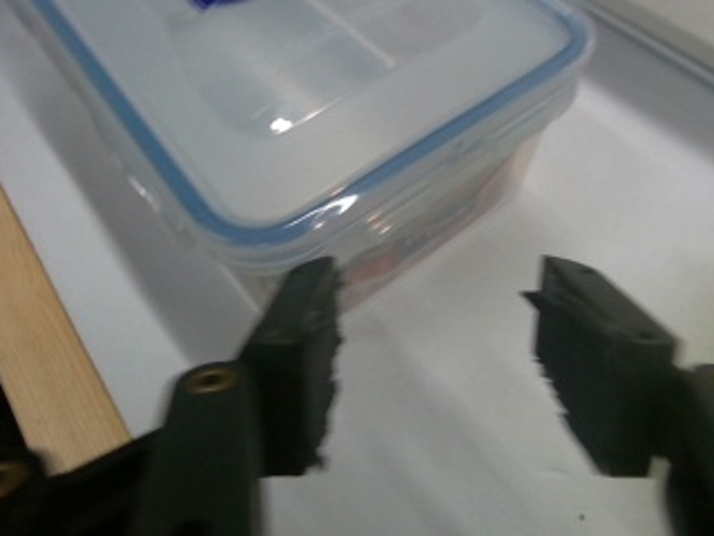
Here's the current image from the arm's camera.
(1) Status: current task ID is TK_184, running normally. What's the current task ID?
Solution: The current task ID is TK_184.
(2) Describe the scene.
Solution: A clear plastic container with a blue-rimmed lid sits on a white surface, with something reddish faintly visible inside it. Two dark gripper fingers reach in from the bottom of the view. A strip of light wood runs along the left edge.
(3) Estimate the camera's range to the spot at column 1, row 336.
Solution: 17.6 centimetres.
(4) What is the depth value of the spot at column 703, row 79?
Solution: 20.8 centimetres.
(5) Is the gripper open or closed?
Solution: The gripper is open, with a wide gap between its two fingers.
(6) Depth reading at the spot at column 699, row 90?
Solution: 20.8 centimetres.
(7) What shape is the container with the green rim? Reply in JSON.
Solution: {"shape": "rectangular with rounded corners", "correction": "the rim is blue, not green"}
